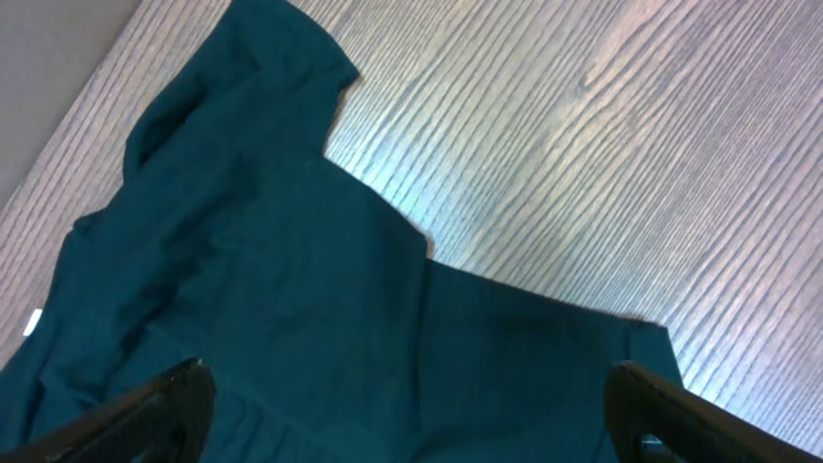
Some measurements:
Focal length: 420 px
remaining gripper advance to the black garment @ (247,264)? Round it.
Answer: roughly 25cm
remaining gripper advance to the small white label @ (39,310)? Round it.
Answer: roughly 24cm
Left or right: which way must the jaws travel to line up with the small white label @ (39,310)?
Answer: left
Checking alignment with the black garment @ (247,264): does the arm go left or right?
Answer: left
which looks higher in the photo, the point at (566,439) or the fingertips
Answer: the fingertips
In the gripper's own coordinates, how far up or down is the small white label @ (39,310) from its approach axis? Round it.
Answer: 15cm down
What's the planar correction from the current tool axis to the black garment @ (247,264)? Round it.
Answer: 14cm left, then 11cm down
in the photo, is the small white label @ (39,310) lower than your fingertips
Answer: no
